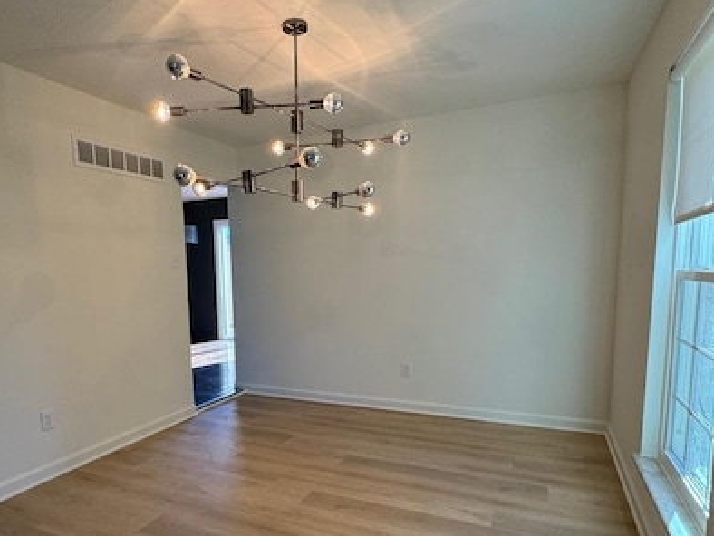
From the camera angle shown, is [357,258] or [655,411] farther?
[357,258]

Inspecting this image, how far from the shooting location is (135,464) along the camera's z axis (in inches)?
117

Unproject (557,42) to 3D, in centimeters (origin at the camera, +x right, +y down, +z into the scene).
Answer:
(108, -121, 288)

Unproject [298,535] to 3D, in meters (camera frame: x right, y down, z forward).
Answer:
(-0.30, 1.35, 2.19)

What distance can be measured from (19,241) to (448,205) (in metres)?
3.13

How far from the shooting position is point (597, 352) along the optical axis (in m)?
3.69

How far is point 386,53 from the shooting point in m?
2.86

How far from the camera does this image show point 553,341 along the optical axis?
3787 millimetres

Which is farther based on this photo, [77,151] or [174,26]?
[77,151]

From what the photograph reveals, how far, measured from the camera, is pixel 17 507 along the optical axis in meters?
2.36

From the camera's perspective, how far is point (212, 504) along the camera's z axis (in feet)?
8.07

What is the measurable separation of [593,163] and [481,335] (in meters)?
1.50

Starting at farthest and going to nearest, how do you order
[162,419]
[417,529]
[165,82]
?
1. [162,419]
2. [165,82]
3. [417,529]

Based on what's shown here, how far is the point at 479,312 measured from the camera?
3.98m

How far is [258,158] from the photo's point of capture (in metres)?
4.80

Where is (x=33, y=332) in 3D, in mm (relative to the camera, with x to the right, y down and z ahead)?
(-2042, 408, 2734)

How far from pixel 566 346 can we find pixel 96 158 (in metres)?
3.75

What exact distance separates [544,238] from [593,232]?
0.32 meters

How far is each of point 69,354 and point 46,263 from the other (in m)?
0.62

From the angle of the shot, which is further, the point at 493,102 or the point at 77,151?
the point at 493,102

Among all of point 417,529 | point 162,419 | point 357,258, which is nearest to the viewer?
point 417,529

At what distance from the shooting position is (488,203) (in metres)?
3.96

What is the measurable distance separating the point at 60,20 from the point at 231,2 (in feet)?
2.86
